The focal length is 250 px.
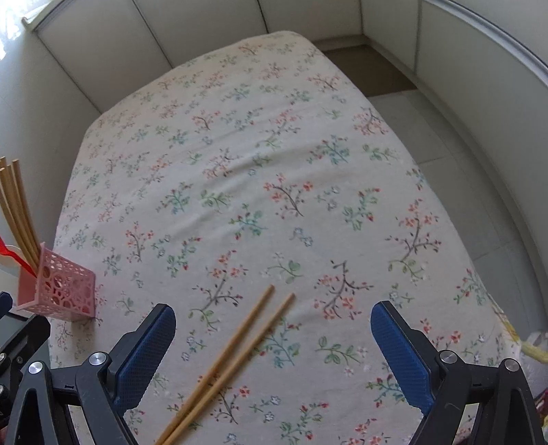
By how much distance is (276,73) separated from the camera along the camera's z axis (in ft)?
1.21

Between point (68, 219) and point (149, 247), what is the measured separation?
0.817 feet

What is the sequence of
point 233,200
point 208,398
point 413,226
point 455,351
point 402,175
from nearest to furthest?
1. point 455,351
2. point 208,398
3. point 413,226
4. point 402,175
5. point 233,200

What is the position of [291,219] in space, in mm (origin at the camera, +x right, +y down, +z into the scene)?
(16, -11, 253)

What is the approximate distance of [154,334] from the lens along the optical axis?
0.07m

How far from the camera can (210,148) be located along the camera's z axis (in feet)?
1.08

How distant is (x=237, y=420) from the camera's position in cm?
18.5

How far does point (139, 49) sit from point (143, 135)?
0.62m

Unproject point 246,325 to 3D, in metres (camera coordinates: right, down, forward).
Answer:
(-0.026, 0.085, 0.219)

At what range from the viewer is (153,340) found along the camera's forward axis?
7.1cm

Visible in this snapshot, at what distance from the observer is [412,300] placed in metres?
0.20

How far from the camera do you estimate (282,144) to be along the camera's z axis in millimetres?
289

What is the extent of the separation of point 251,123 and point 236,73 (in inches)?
6.25

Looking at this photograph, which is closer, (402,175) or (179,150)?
(402,175)

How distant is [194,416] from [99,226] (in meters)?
0.29

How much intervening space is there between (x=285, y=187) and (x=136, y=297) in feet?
0.69

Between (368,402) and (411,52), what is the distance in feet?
2.86

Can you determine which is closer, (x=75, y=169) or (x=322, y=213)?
(x=322, y=213)

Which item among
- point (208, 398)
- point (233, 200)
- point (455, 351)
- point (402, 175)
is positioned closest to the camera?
point (455, 351)

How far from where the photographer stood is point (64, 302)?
21.6 cm

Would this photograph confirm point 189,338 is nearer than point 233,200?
Yes

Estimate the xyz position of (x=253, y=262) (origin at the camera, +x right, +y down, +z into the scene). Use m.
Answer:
(-0.021, 0.029, 0.245)

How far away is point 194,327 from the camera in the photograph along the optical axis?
0.23 m
